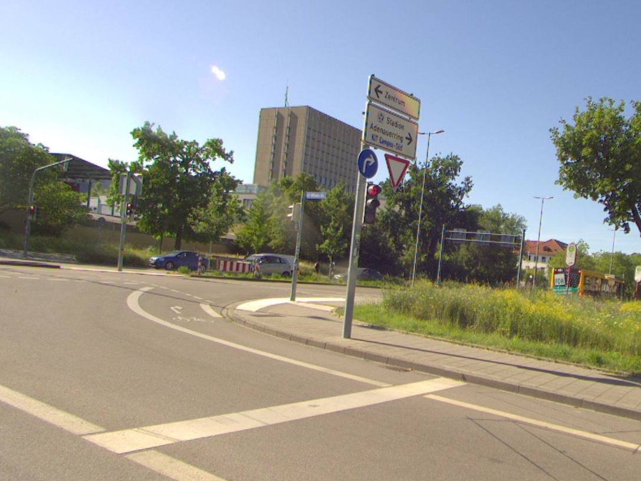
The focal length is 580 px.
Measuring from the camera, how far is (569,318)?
13.1m

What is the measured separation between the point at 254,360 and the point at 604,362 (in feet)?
22.6

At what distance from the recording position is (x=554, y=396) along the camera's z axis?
27.2ft

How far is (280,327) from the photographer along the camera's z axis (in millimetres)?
13093

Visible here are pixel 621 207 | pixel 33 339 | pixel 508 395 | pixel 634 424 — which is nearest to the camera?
pixel 634 424

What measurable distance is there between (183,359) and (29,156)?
127ft

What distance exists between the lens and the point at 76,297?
15.4 meters

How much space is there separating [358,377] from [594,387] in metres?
3.96

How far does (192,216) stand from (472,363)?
40.4 meters

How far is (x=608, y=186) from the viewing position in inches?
917

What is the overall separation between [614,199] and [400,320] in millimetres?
14165

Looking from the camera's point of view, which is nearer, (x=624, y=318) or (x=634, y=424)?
(x=634, y=424)

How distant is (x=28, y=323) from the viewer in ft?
35.1

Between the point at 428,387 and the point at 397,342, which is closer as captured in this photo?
the point at 428,387

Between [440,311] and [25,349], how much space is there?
9625mm

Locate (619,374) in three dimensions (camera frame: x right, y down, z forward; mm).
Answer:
(5680, 2440, 10254)

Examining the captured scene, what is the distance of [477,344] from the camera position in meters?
12.4

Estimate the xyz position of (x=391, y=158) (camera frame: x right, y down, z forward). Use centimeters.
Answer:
(154, -168, 1249)

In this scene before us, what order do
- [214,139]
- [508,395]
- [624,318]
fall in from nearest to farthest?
[508,395] → [624,318] → [214,139]

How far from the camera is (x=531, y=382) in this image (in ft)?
29.8

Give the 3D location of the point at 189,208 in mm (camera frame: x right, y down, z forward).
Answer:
(-11082, -2556, 53406)

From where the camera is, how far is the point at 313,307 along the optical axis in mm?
18338

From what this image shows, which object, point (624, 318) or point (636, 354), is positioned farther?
point (624, 318)
